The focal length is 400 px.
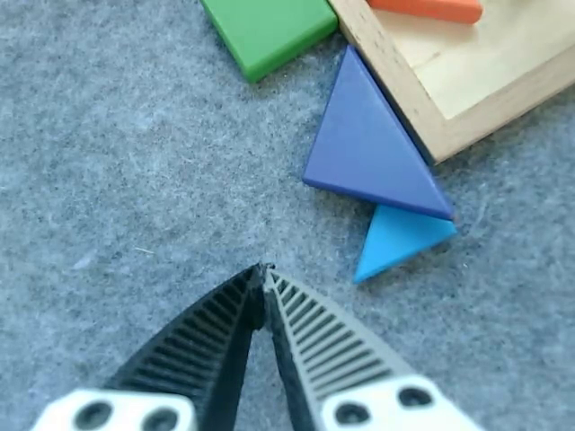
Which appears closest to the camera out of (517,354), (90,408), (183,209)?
(90,408)

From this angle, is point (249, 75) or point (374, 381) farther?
point (249, 75)

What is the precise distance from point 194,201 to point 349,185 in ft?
0.18

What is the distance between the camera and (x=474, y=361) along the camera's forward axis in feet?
0.41

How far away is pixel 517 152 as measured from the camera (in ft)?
0.42

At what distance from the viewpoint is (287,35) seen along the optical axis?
0.13m

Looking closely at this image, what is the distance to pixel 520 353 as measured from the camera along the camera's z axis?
4.80 inches

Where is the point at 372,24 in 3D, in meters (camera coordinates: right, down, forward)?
(0.027, -0.060, 0.129)

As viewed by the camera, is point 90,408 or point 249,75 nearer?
point 90,408

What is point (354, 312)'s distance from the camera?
5.14 inches

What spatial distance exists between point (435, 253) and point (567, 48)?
2.83 inches

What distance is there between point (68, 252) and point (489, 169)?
147 mm

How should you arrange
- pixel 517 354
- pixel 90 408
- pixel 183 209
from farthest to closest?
pixel 183 209
pixel 517 354
pixel 90 408

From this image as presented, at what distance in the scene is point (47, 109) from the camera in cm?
15.5

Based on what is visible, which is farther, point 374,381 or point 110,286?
point 110,286

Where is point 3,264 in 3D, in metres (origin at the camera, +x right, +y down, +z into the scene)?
(-0.106, 0.018, 0.152)

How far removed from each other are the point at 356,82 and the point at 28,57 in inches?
5.06

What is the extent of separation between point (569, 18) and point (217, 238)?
0.13 m

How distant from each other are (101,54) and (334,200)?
104 mm

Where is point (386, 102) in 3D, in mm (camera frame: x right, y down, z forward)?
(30, -34, 124)

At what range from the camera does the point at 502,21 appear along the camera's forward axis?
129 millimetres

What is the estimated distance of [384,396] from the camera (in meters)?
0.07

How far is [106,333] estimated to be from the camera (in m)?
0.14
